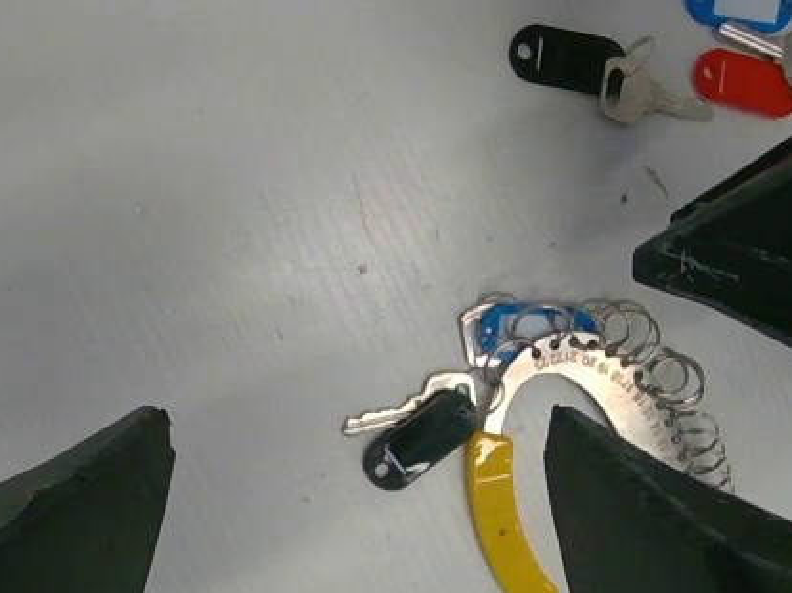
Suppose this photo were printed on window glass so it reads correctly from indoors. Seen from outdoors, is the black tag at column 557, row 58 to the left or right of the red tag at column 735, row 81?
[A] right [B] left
A
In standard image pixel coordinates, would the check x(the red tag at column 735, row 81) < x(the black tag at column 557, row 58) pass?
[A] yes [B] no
B
